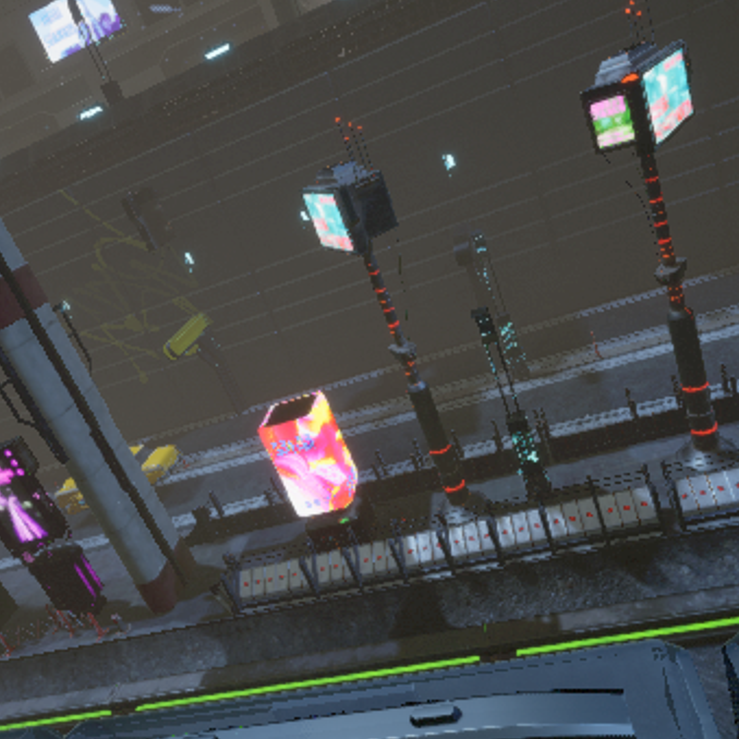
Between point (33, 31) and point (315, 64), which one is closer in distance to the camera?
point (315, 64)

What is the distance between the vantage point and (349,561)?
17098 millimetres

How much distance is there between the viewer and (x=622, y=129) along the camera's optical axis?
1388 centimetres

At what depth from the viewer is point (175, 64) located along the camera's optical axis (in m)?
41.1

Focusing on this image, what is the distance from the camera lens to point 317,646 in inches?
685

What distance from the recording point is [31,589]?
77.8ft

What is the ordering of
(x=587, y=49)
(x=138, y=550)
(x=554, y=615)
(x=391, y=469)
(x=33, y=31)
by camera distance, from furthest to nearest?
(x=33, y=31), (x=587, y=49), (x=391, y=469), (x=138, y=550), (x=554, y=615)

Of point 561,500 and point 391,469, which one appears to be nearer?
point 561,500

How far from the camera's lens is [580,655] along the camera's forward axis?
1468 centimetres

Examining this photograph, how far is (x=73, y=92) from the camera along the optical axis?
42468mm

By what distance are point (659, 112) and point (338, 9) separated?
52.9 feet

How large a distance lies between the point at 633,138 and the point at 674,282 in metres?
3.56

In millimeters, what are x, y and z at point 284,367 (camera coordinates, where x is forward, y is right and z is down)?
(31637, -3976, -52)

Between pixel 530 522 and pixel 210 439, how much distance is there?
17.7 meters

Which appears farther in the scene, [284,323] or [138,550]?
[284,323]

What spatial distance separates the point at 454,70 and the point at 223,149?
9.29m

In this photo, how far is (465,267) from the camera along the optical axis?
1086 inches

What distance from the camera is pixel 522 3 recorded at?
2462 centimetres

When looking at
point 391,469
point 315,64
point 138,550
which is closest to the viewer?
point 138,550

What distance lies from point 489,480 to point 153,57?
34.2 metres

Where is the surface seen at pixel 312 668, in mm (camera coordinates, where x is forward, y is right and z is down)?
(16115, -1380, 7051)

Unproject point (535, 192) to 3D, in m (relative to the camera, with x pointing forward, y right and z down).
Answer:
(27.15, 6.17, -6.64)

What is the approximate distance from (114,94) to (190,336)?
11.1 m
